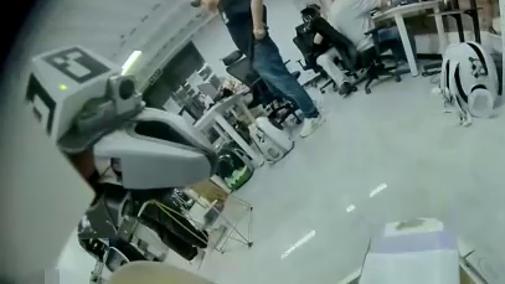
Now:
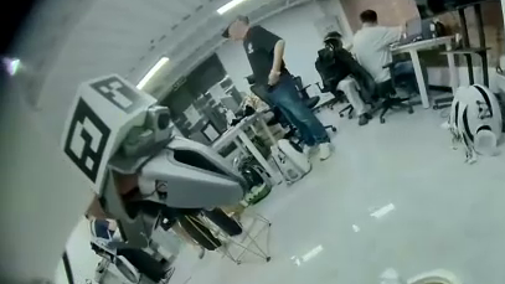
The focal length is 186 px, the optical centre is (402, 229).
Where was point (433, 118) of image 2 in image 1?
[423, 85]
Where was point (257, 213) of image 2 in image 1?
[239, 198]
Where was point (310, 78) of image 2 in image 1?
[291, 56]
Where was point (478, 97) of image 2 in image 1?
[470, 53]
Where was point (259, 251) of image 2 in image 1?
[241, 237]
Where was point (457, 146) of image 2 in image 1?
[450, 110]
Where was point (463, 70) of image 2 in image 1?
[453, 34]
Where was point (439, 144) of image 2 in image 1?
[431, 110]
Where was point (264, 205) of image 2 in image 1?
[246, 189]
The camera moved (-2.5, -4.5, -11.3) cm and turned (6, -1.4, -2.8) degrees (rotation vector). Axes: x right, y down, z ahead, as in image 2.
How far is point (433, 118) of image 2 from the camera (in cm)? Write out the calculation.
Same point in image 1: (423, 85)
Lens distortion: too large to triangulate
Estimated depth ≈ 174.9 cm
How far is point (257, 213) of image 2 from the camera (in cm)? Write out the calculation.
Same point in image 1: (239, 198)
Lens distortion: too large to triangulate
Estimated depth ≈ 160.0 cm
